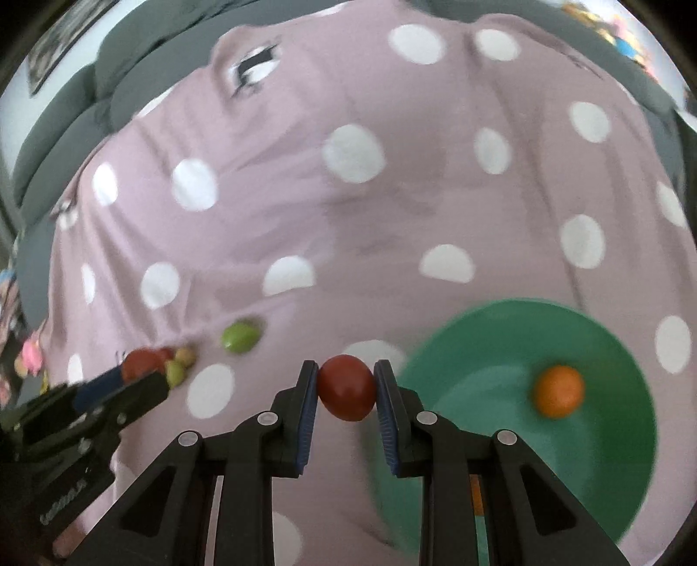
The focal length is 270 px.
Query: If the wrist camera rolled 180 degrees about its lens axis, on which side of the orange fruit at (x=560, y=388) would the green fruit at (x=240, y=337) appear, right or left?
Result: Right
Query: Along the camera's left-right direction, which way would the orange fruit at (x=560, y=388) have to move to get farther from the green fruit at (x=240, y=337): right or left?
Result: Right
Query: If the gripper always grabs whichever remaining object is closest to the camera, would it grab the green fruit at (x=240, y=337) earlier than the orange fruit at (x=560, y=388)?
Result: No
